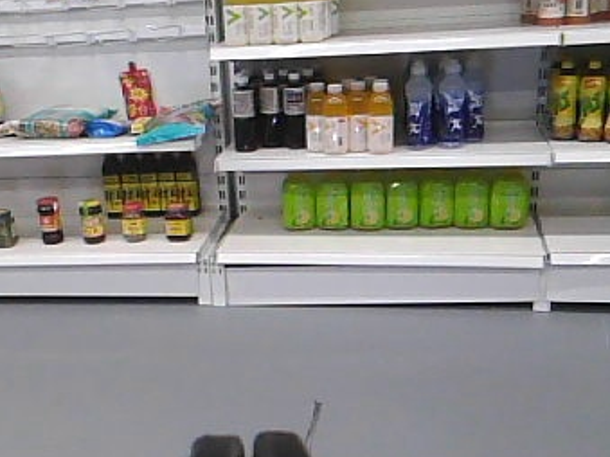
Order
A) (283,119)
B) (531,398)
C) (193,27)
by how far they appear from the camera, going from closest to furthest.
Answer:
(531,398) < (283,119) < (193,27)

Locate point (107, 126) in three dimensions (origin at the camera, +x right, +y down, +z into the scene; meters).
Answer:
(-0.572, -0.293, 2.552)

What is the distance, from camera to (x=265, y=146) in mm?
2555

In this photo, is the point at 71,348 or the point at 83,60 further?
the point at 83,60

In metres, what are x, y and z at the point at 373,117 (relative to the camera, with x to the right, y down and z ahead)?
(0.176, -0.290, 2.381)

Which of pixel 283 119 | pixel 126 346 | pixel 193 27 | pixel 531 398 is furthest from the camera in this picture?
pixel 193 27

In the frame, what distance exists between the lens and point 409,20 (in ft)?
8.562

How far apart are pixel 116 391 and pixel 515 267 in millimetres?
1086

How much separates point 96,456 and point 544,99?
161.1cm

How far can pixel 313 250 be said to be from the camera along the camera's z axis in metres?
2.487

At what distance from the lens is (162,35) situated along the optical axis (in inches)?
107.03

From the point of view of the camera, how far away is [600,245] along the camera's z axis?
2.420 meters

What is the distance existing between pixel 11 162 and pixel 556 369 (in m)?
1.805

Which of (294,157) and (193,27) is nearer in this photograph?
(294,157)

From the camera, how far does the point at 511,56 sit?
2.608 m

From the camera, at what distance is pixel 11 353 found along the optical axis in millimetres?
2291

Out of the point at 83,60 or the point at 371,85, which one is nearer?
the point at 371,85

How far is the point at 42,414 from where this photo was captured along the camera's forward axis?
1.983m

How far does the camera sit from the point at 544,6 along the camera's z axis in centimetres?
236.3

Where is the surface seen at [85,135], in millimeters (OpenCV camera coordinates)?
(-639, -269, 2563)

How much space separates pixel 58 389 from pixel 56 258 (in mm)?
568

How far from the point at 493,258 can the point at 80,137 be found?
1210 mm

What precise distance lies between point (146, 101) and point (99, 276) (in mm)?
563
